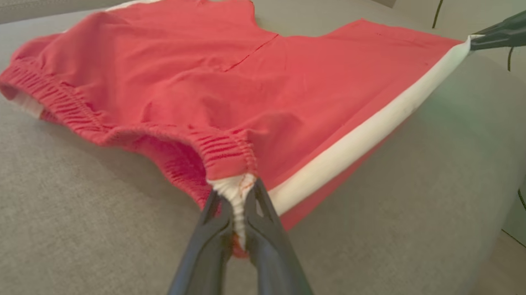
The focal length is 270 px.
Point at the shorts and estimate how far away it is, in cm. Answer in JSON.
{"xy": [226, 75], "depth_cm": 21.0}
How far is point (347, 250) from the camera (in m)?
0.170
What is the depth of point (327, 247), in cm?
16.8
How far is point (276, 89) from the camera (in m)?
0.222
